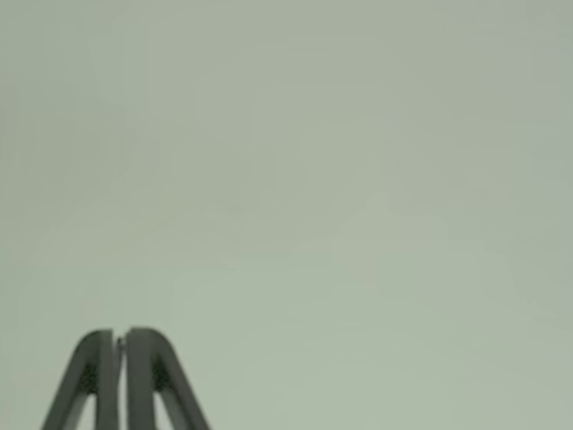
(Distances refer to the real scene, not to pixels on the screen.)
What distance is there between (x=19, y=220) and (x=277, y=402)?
32.0cm

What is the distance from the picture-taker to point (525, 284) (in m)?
0.723

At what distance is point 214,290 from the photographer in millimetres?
654

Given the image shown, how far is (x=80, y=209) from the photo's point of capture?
0.596 metres

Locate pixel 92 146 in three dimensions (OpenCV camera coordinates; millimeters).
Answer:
(-161, -59, 579)

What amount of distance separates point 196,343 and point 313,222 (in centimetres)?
15.7

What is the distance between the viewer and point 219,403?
2.302ft

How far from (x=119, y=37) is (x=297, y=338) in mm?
327

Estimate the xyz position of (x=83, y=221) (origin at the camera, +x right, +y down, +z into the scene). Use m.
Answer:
(-0.176, 0.004, 0.600)

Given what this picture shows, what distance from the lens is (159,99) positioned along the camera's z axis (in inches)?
22.79

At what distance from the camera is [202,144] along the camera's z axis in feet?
1.972

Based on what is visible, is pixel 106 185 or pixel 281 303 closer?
pixel 106 185

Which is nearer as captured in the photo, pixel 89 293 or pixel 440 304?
pixel 89 293

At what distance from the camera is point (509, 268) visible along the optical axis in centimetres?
71.3

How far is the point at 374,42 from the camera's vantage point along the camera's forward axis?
0.605 metres

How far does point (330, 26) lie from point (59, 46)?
0.699ft

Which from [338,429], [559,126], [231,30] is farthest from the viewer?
[338,429]

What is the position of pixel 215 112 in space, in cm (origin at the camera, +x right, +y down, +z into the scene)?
(-5.9, -8.4, 59.4)

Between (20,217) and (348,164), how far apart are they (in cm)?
28.7

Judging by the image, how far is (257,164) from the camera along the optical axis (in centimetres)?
62.0

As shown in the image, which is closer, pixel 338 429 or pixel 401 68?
pixel 401 68

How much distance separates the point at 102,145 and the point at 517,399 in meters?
0.496

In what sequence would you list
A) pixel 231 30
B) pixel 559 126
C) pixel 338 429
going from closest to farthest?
pixel 231 30
pixel 559 126
pixel 338 429
